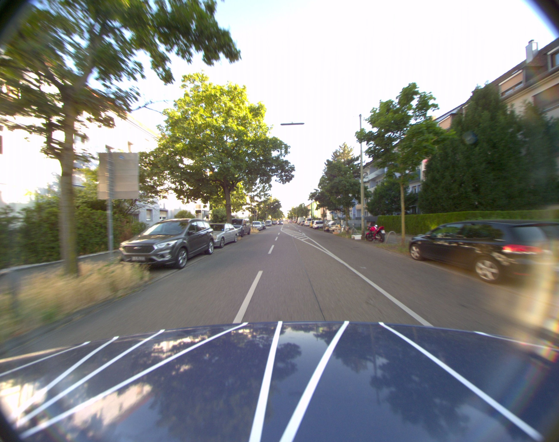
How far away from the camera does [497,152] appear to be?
12343 millimetres

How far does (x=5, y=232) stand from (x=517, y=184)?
23934 millimetres

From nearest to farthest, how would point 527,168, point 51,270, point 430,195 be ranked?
1. point 51,270
2. point 527,168
3. point 430,195

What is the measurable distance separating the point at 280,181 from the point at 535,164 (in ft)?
52.2

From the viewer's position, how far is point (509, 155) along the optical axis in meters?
11.4

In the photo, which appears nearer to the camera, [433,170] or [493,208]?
[493,208]

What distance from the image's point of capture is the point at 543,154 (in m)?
11.0

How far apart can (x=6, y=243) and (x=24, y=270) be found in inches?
40.6

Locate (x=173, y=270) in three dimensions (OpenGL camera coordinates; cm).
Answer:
(-339, -148, -624)

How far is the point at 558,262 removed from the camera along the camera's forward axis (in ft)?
12.6

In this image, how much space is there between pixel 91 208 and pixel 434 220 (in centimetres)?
2312

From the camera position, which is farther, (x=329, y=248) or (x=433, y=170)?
(x=433, y=170)

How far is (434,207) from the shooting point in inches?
575

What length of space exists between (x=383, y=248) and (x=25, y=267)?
15.0 meters

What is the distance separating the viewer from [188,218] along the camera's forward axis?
26296 mm

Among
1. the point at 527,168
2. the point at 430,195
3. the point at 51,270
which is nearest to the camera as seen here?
the point at 51,270

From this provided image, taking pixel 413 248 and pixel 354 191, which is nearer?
pixel 413 248

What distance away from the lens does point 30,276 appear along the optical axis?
6.32 m

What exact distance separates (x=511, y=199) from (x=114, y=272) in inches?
791

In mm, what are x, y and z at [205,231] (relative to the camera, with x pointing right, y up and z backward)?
(-3451, -399, -9061)

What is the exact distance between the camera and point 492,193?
1186cm

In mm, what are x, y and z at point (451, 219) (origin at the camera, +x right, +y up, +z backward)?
(10107, 218, -11585)

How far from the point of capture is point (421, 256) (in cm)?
696
